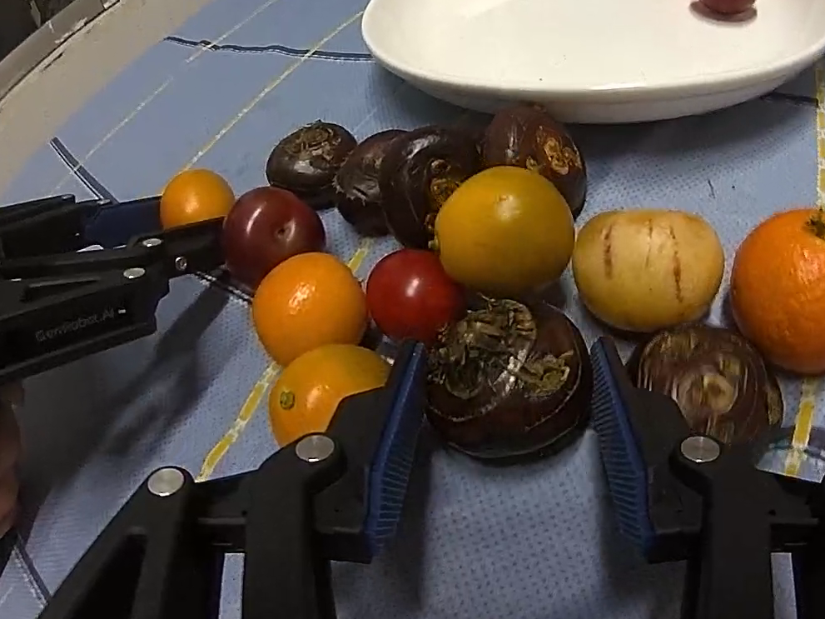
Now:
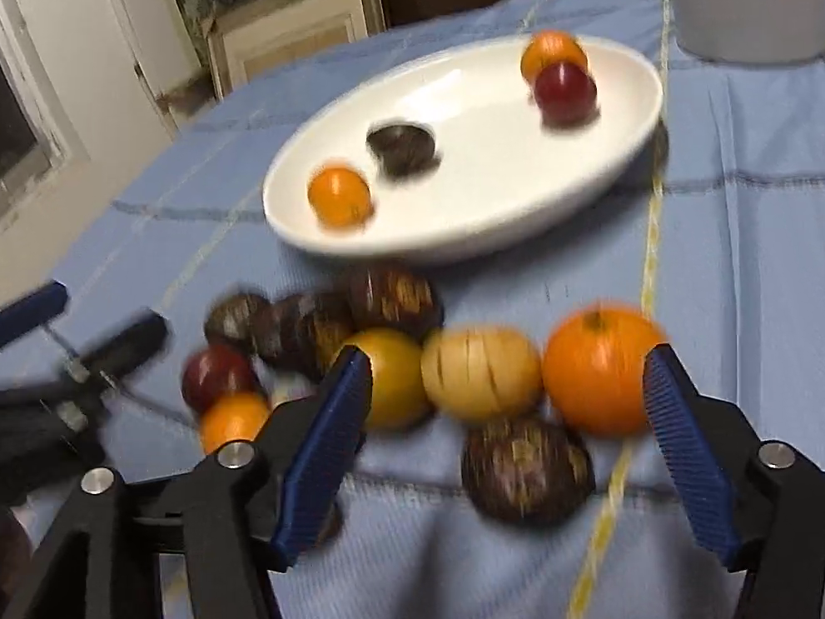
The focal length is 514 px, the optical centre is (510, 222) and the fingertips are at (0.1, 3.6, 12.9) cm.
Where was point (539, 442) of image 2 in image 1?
[732, 364]
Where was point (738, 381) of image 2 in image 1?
out of view
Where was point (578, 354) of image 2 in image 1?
[786, 260]
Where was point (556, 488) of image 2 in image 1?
[747, 425]
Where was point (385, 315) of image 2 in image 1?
[529, 172]
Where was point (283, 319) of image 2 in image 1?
[384, 158]
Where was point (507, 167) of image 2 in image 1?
[659, 41]
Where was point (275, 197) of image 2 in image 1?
[376, 27]
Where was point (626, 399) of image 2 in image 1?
out of view
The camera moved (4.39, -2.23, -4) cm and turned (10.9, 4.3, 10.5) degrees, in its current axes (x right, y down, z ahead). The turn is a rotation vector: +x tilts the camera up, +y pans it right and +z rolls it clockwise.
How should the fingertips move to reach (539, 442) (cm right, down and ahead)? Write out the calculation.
Same point in image 1: (732, 364)
Lens distortion: too large to triangulate
Estimated depth ≈ 14.7 cm
Right of the camera ≈ 0.9 cm
Down from the camera ≈ 6.7 cm
From the fingertips = (right, down, depth) - fingertips = (0.9, 6.7, 14.7) - (0.1, 3.6, 12.9) = (0.8, 3.1, 1.8) cm
Between the fingers? no
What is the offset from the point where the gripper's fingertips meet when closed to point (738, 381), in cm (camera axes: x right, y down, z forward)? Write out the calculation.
Same point in image 1: out of view, so can't triangulate
Estimated depth ≈ 16.3 cm
Right of the camera ≈ 8.1 cm
Down from the camera ≈ 5.6 cm
From the fingertips = (right, down, depth) - fingertips = (8.1, 5.6, 16.3) - (0.1, 3.6, 12.9) = (8.0, 2.0, 3.4) cm
Between the fingers? no
